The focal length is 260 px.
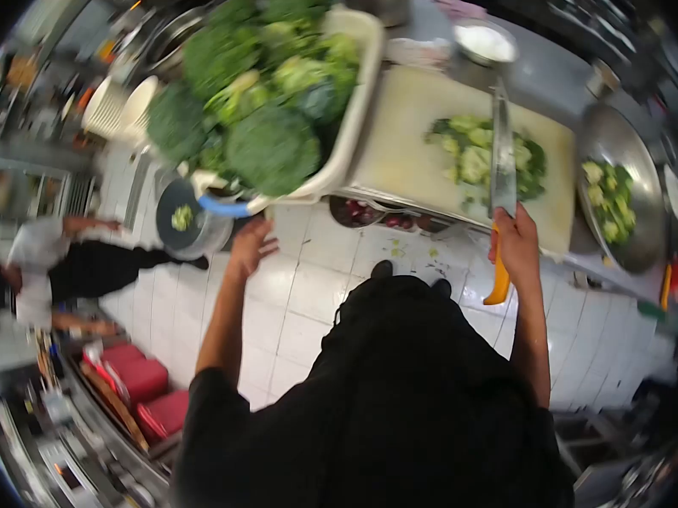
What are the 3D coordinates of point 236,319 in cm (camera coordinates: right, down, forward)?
(-18.2, 11.6, 42.9)

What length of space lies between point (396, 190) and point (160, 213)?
3.470ft

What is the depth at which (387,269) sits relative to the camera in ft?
4.373

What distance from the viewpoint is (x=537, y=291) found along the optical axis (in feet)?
0.941

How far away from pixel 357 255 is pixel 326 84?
1.100 m

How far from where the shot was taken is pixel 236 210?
367 millimetres

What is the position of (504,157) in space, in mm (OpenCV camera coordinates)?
(246, -145, 312)

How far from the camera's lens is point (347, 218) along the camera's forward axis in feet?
3.369

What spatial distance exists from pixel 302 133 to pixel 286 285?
121.7cm

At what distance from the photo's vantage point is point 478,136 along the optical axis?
1.307 feet

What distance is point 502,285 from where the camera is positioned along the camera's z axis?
1.142 ft

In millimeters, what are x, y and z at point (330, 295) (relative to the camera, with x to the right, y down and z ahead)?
(-44, 221, 1395)

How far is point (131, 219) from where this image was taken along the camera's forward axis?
1.772 metres

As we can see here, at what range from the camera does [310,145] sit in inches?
12.13

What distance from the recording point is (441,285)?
1220 mm
